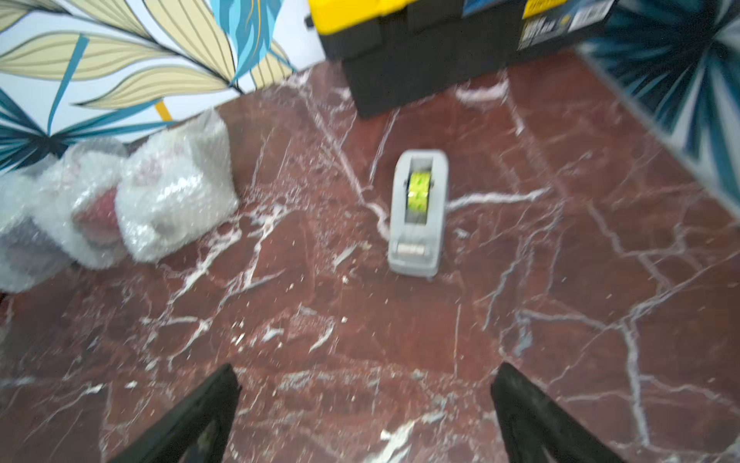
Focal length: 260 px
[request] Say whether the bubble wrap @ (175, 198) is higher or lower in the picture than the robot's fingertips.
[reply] higher
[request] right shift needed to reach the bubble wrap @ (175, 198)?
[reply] no
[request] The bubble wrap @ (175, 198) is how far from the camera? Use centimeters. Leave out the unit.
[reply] 29.2
